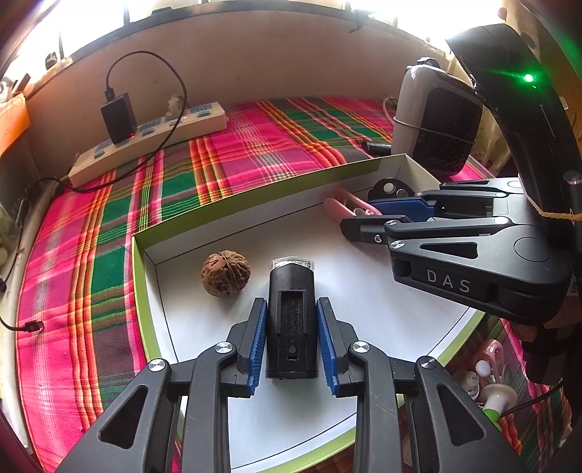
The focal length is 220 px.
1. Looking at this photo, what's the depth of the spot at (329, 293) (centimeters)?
13.8 cm, roughly.
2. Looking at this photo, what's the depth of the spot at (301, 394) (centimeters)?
10.1 cm, roughly.
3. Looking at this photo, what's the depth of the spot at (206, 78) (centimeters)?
28.9 cm, roughly.
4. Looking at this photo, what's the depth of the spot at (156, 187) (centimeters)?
19.6 cm, roughly.
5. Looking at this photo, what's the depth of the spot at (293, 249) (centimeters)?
15.6 cm, roughly.
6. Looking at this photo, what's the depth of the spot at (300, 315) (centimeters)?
10.6 cm, roughly.
